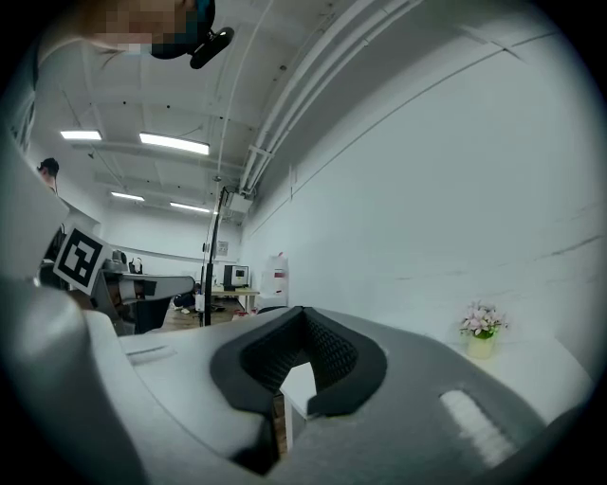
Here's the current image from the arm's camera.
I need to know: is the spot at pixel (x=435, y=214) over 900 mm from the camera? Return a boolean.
false

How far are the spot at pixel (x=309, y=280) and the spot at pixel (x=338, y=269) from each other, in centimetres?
roughly 35.5 cm

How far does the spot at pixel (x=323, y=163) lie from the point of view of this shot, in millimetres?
Around 1321 mm.

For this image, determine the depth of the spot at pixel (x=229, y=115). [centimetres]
Roughly 170.3 cm.

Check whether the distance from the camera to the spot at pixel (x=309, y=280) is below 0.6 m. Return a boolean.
false

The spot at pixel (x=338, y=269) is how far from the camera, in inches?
Somewhere near 39.6 in.

